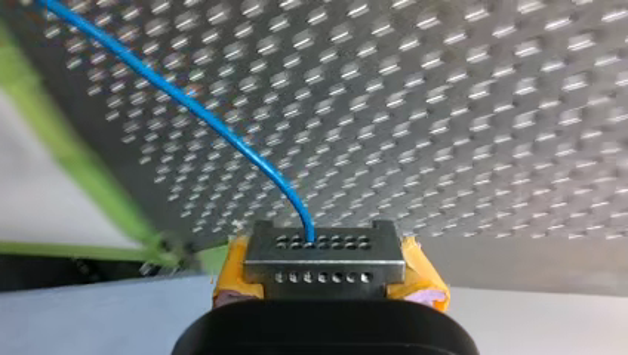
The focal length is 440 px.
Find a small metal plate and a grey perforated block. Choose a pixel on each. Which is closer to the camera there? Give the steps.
Small metal plate: pixel (342, 266), depth ≈ 11.0 cm
Grey perforated block: pixel (433, 111), depth ≈ 23.1 cm
Comparison: 11.0 < 23.1
Closer: small metal plate
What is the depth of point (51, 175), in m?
0.377
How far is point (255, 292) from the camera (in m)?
0.112
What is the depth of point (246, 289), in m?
0.112
